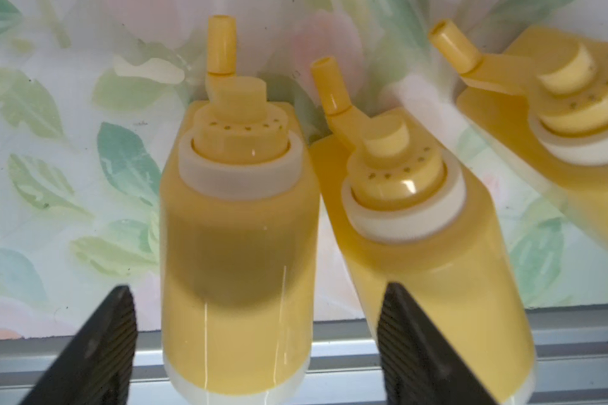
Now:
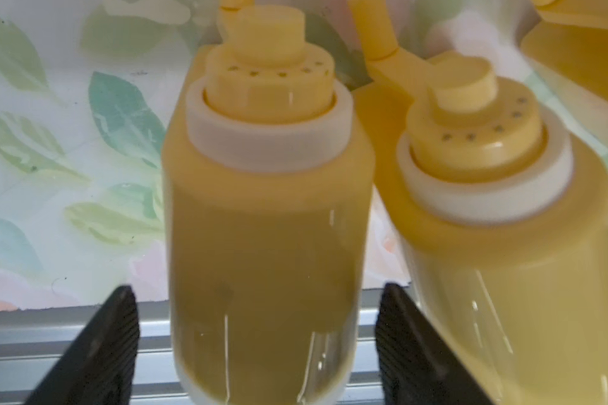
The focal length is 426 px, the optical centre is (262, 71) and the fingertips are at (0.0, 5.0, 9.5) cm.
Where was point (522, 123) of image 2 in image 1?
[424, 165]
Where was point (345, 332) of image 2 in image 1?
[302, 331]
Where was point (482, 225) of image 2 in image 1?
[398, 242]
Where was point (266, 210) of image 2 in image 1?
[235, 227]
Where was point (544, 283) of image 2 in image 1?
[444, 285]
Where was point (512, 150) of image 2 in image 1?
[418, 185]
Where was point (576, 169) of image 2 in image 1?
[467, 199]
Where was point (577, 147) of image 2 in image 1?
[471, 183]
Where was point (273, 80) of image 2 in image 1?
[242, 132]
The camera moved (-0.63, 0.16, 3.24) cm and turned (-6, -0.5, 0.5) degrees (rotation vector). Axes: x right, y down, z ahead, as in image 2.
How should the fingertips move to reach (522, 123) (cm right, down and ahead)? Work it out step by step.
Match in image 1: (424, 165)
Lens distortion: small
With the camera's turn undone = (424, 165) rotated by (6, 0.5, -0.5) degrees = (426, 118)
Disparity in x = 426 − 522 = -96 px
Pixels from centre = 426 − 262 = 164 px
Depth = (focal length × move right − pixels from centre × move ahead) / disparity = (426 × (-0.63) − 164 × 3.24) / (-96) = (-268.38 − 531.36) / (-96) = -799.74 / (-96) = 8.3 cm
Right of the camera = (x − centre x) × depth / focal length = (522 − 262) × 8.3 / 426 = 5.1 cm
Down from the camera = (y − centre y) × depth / focal length = (123 − 71) × 8.3 / 426 = 1.0 cm
Offset = (right, down, depth) − fingertips = (5.1, 1.0, 8.3) − (0.0, 5.0, 9.5) = (5.1, -4.0, -1.2) cm
Between the fingers? no
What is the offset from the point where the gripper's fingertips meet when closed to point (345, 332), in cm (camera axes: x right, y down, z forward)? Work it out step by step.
Match in image 1: (302, 331)
Lens distortion: small
With the camera's turn undone = (302, 331) rotated by (6, 0.5, -0.5) degrees = (305, 273)
Disparity in y = 273 − 332 = -59 px
Pixels from centre = 273 − 71 = 202 px
Depth = (focal length × move down − pixels from centre × move ahead) / disparity = (426 × 0.16 − 202 × 3.24) / (-59) = (68.16 − 654.48) / (-59) = -586.32 / (-59) = 9.9 cm
Right of the camera ≈ 1.9 cm
Down from the camera ≈ 5.7 cm
Offset = (right, down, depth) − fingertips = (1.9, 5.7, 9.9) − (0.0, 5.0, 9.5) = (1.9, 0.7, 0.4) cm
Between the fingers? yes
